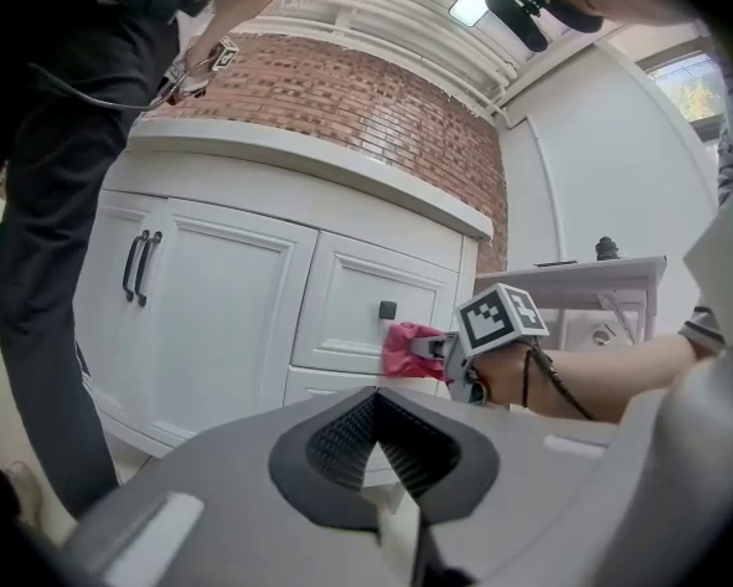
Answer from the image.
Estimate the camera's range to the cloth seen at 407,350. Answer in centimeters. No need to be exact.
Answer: 31
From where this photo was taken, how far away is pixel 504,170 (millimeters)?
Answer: 1187
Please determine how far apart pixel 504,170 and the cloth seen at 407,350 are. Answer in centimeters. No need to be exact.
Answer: 180
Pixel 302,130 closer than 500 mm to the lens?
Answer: No
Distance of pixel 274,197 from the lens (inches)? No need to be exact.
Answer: 11
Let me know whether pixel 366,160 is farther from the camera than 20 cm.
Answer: Yes
